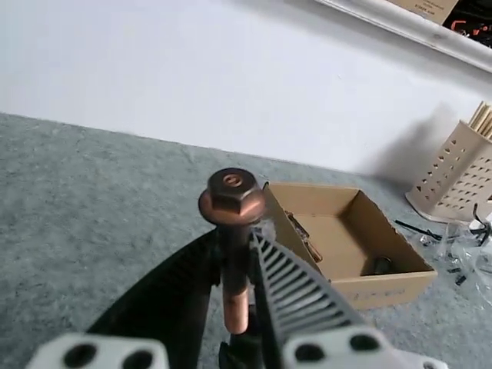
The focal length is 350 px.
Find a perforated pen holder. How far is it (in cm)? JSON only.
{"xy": [455, 182], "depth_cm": 55.1}
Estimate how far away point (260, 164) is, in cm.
56.2
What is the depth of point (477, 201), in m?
0.581
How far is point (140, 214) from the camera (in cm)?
37.2
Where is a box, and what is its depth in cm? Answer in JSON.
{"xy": [350, 232], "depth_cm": 48.0}
